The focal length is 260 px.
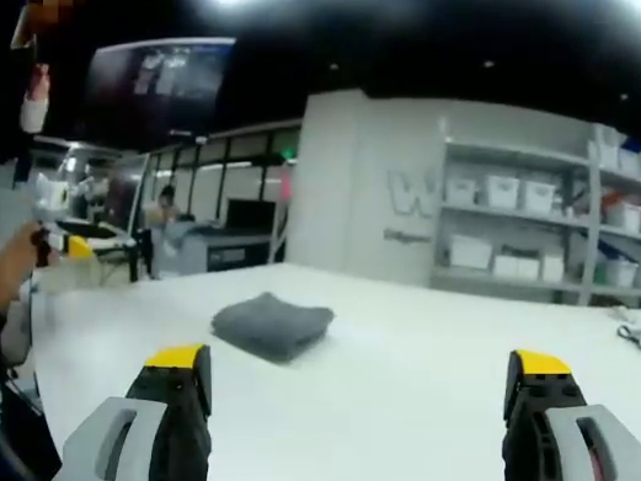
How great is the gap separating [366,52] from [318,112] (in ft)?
3.26

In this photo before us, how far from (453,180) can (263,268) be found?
1773 millimetres

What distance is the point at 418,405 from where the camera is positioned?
0.980 ft

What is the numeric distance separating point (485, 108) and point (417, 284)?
2.21 meters

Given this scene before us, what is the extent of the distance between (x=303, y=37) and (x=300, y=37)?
0.097 feet

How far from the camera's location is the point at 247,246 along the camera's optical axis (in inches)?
108.46

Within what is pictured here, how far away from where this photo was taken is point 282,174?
400.8 centimetres

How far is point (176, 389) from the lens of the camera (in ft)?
0.24

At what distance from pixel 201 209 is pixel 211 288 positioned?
4.59 metres

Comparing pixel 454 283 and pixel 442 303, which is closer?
pixel 442 303

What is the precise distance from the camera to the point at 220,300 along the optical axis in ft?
2.19

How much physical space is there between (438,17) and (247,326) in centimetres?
278.4

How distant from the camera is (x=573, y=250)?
4.647ft

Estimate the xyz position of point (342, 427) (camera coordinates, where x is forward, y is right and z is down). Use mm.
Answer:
(259, 20, 230)

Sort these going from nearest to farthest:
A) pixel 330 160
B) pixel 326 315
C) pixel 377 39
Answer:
pixel 326 315
pixel 377 39
pixel 330 160

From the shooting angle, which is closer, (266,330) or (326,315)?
(266,330)

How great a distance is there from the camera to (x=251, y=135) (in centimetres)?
428.3

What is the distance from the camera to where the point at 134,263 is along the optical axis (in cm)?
76.0

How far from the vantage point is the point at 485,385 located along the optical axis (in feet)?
1.06

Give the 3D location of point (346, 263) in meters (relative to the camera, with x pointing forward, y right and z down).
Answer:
(2.911, 0.289, 0.263)

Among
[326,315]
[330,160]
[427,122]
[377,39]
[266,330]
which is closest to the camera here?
[266,330]

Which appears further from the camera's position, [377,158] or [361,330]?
[377,158]

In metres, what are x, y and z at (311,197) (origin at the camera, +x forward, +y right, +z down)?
(3.066, -0.105, -0.508)
